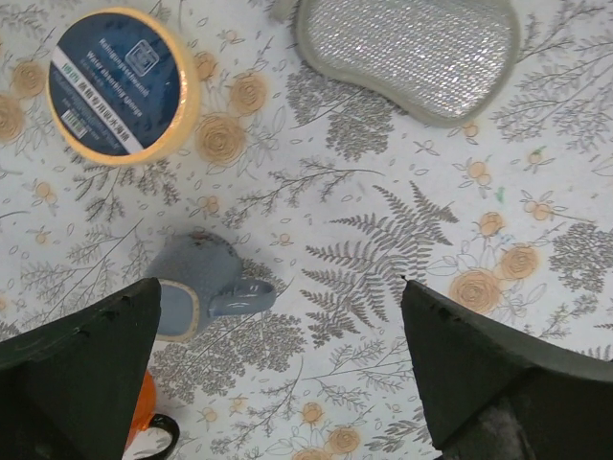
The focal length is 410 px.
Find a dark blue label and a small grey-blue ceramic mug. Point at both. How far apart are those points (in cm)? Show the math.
Dark blue label: at (114, 83), depth ≈ 28.3 cm
Small grey-blue ceramic mug: at (207, 291), depth ≈ 26.9 cm
Gap in the image plane ≈ 15.7 cm
Depth gap = 28.3 − 26.9 = 1.4 cm
Total distance = √(gap in the image plane² + depth gap²) = √(15.7² + 1.4²) = 15.8 cm
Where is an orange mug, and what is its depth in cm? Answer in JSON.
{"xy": [148, 419], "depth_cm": 35.9}
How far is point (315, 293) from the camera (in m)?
0.34
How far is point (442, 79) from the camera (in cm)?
28.6
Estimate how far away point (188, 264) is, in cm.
27.4
